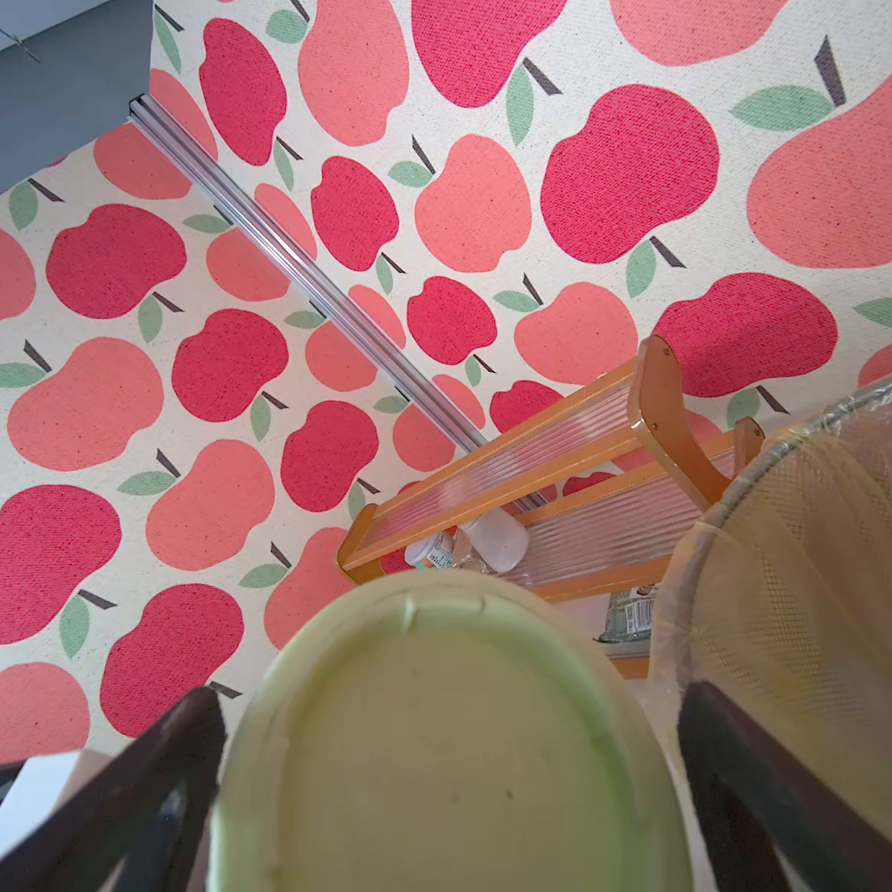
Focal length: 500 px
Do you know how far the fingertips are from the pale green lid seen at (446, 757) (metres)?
0.007 metres

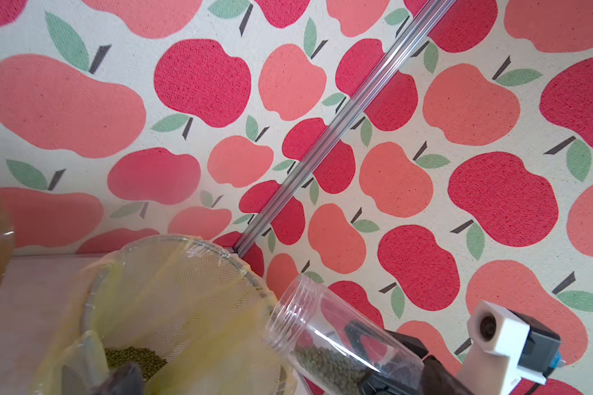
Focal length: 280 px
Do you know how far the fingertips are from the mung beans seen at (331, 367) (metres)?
0.129 metres

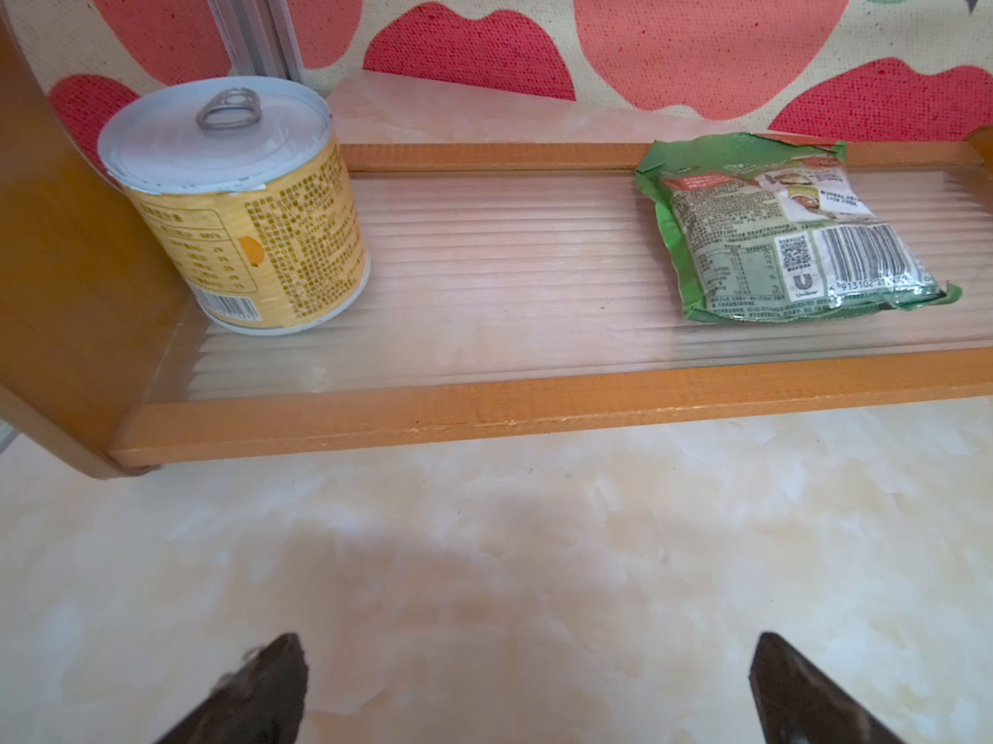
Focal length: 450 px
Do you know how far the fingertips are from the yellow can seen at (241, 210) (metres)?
0.159 metres

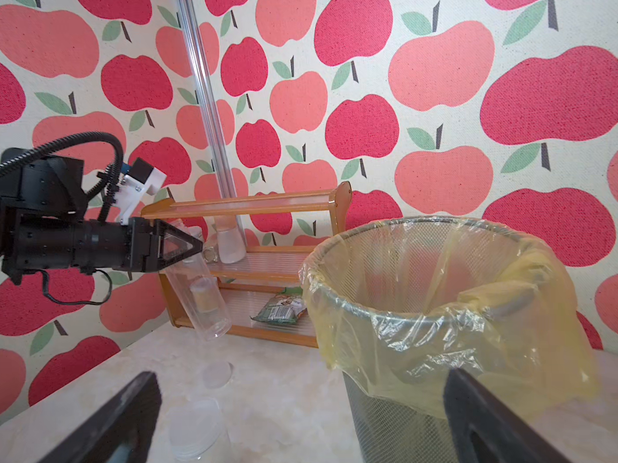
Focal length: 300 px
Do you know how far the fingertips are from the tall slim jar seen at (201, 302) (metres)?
0.382 metres

